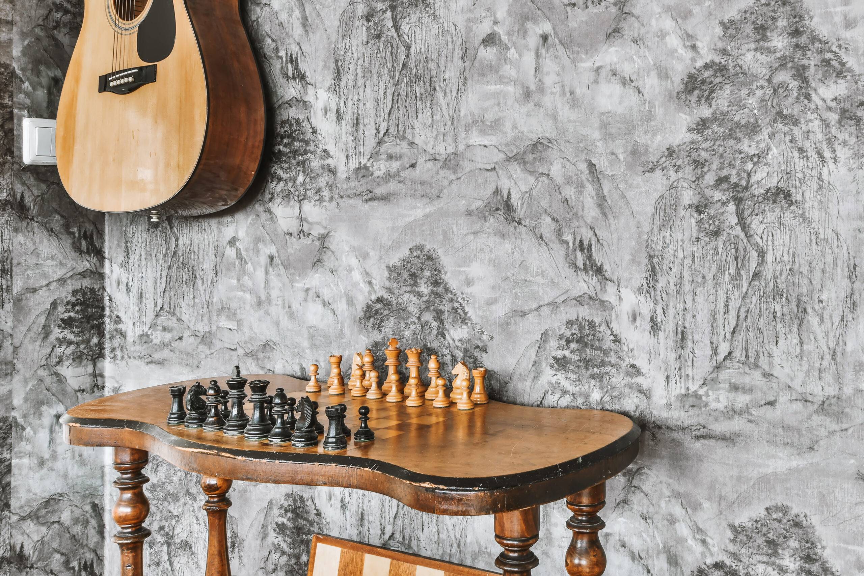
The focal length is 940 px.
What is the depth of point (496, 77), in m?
1.53
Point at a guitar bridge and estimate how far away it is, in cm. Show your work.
Pixel: (127, 79)
Edge pixels: (99, 86), (156, 72)
Size in pixels = √((156 - 99)² + (86 - 72)²) = 59 px
True size ≈ 10.5 cm
Depth = focal length · true size / size in pixels = 940 · 10.5 / 59 = 167.3 cm
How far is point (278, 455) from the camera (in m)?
1.20
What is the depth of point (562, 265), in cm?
147.5
